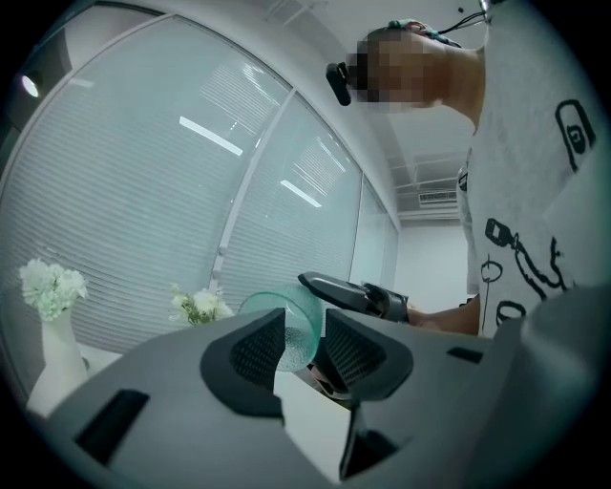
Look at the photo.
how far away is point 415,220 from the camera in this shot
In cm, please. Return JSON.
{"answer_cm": 296.4}
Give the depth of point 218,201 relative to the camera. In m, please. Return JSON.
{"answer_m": 0.519}
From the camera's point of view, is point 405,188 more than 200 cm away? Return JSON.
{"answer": true}
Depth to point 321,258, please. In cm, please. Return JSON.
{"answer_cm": 96.5}
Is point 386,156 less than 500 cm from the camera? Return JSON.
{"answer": true}
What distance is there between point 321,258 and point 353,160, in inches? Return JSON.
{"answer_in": 44.6}
